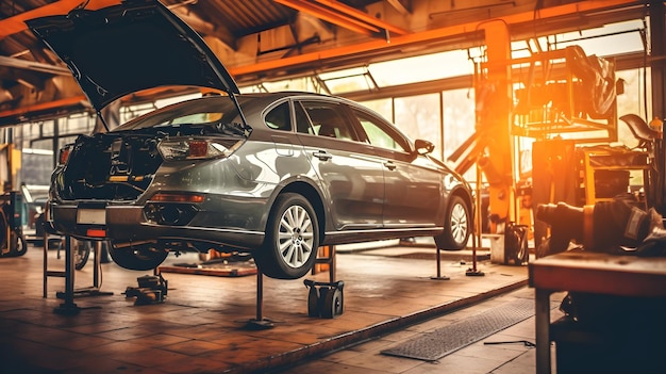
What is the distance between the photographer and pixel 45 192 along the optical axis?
56.3ft

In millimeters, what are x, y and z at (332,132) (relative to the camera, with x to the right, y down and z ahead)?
(-5, -482, 5254)

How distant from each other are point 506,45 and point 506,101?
1193 millimetres

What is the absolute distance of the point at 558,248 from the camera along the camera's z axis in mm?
2469

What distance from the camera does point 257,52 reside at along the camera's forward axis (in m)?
12.7

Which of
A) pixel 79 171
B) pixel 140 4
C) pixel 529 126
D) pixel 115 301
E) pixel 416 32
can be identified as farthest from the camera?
pixel 416 32

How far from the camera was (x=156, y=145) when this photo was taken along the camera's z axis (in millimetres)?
4000

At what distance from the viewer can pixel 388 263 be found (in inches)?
346

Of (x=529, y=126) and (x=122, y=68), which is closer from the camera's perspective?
(x=122, y=68)

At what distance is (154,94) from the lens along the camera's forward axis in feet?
50.9

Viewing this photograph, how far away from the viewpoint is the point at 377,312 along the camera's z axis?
16.0ft

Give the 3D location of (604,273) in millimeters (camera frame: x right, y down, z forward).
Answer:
(886, 281, 1929)

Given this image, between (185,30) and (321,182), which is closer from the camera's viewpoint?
(185,30)

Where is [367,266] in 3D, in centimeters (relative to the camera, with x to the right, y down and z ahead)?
(49, 113, 841)

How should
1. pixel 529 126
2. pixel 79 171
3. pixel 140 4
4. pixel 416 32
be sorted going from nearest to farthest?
1. pixel 140 4
2. pixel 79 171
3. pixel 529 126
4. pixel 416 32

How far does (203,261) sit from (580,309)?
6.67 meters

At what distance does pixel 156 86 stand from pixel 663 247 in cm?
357

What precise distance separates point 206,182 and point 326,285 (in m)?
1.42

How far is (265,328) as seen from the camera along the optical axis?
4.25 metres

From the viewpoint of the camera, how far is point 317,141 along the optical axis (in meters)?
4.78

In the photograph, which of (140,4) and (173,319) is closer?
(140,4)

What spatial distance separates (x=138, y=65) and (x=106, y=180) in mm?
862

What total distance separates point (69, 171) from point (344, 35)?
7975 millimetres
